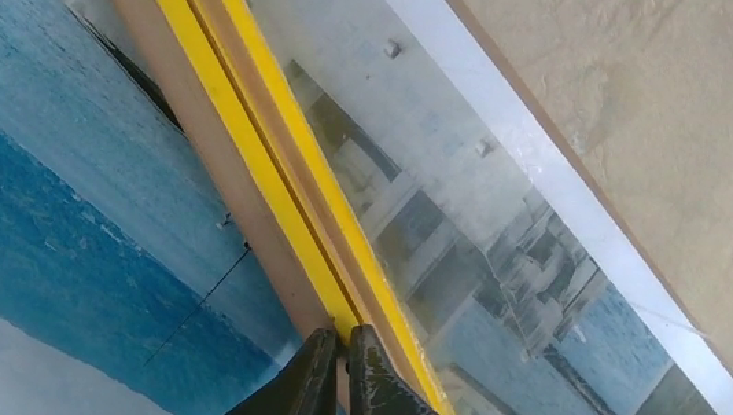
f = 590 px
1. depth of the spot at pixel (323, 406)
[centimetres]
10.0
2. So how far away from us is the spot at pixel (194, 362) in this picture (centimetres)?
15.4
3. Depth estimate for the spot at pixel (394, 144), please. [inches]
6.8
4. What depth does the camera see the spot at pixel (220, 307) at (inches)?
6.1
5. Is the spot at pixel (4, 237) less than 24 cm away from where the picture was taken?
yes
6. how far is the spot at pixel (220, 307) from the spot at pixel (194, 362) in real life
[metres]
0.016
